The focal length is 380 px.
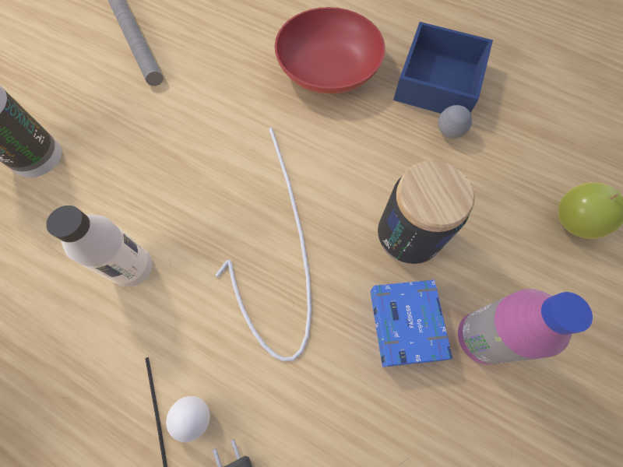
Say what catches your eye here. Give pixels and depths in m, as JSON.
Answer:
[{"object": "box", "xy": [410, 323], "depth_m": 0.396}, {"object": "ball", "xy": [188, 419], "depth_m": 0.350}, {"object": "jar", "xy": [425, 211], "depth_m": 0.356}]

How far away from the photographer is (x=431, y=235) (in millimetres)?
367

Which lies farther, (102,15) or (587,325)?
(102,15)

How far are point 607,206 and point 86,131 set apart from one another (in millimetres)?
656

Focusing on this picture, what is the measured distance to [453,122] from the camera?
1.595 feet

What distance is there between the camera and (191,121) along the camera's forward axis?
52.9 cm

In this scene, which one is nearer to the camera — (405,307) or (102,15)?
(405,307)

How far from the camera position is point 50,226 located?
0.323m

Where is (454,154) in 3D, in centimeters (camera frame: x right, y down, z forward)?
(19.4, -10.7, 51.1)

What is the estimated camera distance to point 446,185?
1.203ft

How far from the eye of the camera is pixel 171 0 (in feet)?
2.043

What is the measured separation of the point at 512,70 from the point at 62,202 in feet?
2.171

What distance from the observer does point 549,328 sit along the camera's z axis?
29.0 centimetres

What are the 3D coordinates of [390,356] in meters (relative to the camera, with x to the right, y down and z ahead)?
(0.081, 0.125, 0.383)

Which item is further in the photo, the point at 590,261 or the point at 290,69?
the point at 290,69

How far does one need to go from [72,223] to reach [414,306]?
1.109 ft

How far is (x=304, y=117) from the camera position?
53.3 cm

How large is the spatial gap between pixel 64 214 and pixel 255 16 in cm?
45.5
